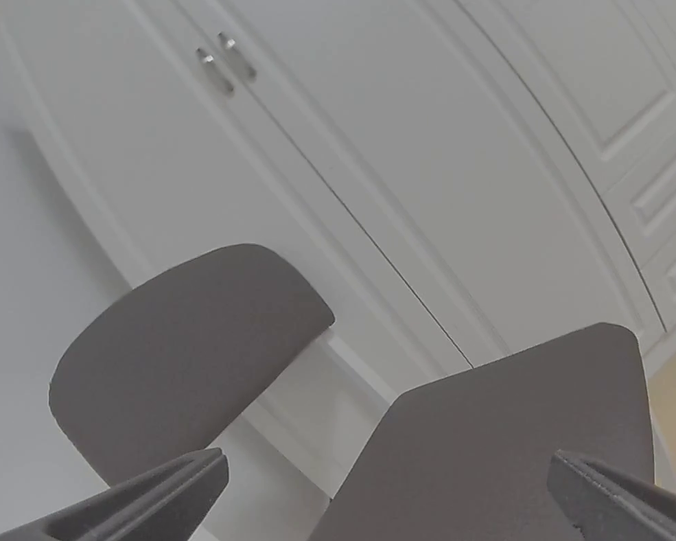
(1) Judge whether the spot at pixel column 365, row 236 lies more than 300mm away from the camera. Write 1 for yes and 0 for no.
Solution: 1
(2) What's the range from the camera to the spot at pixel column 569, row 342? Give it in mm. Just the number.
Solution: 338
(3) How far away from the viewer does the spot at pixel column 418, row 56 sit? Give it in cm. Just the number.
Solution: 55.4
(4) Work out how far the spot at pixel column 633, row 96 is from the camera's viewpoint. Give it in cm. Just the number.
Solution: 53.4
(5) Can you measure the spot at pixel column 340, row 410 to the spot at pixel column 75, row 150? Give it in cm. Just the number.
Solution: 71.0
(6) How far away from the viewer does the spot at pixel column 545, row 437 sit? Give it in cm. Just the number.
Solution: 25.6
